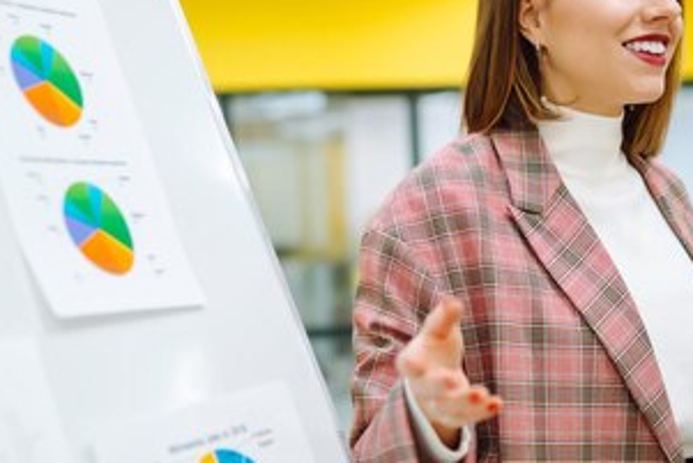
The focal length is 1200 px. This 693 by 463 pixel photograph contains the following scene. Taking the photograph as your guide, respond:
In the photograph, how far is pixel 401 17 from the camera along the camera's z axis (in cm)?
790

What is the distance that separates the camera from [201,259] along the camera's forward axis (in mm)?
1092

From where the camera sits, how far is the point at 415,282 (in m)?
1.28

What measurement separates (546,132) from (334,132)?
256 inches

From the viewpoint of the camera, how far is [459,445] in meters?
1.16

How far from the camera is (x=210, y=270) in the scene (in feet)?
3.60

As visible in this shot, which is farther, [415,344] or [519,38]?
[519,38]

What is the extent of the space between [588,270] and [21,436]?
0.72 metres

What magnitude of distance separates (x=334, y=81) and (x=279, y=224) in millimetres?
996

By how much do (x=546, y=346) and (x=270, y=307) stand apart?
0.34 meters

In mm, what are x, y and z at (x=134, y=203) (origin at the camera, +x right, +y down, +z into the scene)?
(-183, -24, 1041)

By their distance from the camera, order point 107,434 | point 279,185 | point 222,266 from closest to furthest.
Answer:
point 107,434, point 222,266, point 279,185

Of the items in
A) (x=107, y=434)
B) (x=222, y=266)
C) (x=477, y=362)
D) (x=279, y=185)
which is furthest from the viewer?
(x=279, y=185)

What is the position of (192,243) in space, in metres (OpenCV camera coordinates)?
(-0.14, 0.01, 1.09)

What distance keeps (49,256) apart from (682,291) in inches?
32.3

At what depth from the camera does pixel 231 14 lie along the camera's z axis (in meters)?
7.67

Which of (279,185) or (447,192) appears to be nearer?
(447,192)

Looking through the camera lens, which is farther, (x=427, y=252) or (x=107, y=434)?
(x=427, y=252)

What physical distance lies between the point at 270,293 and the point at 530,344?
1.04 feet

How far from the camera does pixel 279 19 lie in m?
7.73

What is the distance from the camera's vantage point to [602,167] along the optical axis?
1.50 m

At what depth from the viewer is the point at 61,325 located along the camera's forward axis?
92 cm

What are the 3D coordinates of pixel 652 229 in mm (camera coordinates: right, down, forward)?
(386, -3, 1512)
